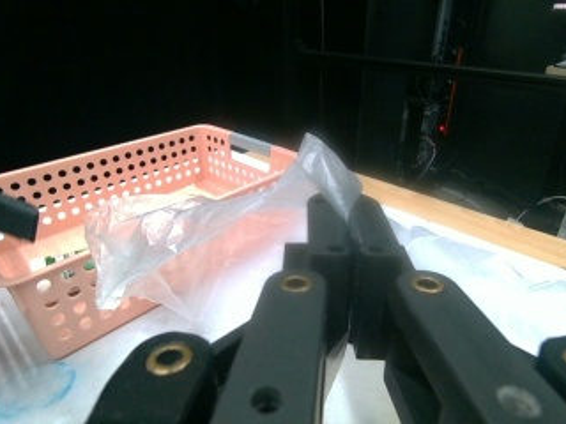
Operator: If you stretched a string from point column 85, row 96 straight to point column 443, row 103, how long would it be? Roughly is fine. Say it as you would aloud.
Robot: five feet
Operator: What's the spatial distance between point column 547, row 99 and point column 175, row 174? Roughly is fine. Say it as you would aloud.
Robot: five feet
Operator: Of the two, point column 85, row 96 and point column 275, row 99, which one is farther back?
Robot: point column 275, row 99
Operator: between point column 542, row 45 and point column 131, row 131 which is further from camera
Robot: point column 542, row 45
